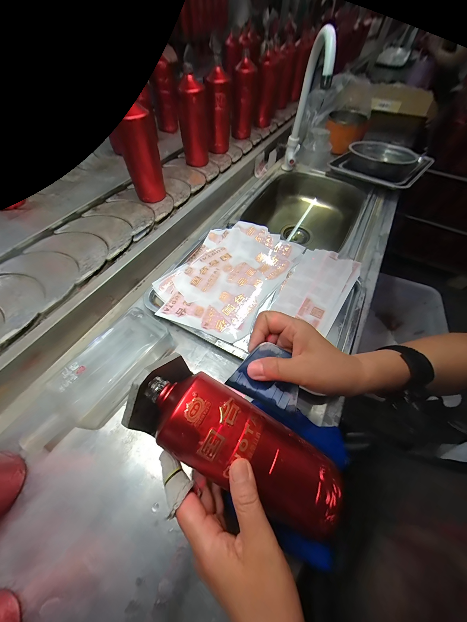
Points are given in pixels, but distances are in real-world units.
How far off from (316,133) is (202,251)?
601 mm

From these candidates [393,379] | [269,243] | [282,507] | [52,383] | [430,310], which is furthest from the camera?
[430,310]

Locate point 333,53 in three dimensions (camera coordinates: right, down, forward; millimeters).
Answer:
(199, -517, 434)

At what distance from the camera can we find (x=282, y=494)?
0.211 meters

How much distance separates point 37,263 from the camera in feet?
1.505

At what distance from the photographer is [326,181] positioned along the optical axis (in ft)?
2.417

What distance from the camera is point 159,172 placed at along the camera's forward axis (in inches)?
21.66

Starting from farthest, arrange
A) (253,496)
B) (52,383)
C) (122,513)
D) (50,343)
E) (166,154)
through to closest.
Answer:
(166,154)
(50,343)
(52,383)
(122,513)
(253,496)

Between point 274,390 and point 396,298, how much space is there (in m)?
1.146

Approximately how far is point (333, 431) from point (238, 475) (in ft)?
0.510

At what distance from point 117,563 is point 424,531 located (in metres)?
0.314

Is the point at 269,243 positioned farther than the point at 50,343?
Yes

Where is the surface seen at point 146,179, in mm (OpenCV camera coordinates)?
(-219, -333, 546)

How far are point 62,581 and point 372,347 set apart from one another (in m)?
1.263

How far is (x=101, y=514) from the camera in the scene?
265mm

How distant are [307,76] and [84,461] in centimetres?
93.1

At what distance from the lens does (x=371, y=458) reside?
27.3 cm

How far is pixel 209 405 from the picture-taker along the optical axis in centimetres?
20.7

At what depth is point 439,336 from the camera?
0.968ft

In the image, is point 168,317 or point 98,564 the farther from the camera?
point 168,317

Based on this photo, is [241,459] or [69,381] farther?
[69,381]

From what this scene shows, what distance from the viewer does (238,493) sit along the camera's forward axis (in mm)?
178

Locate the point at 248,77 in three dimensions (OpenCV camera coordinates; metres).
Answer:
(0.045, -0.721, 0.667)
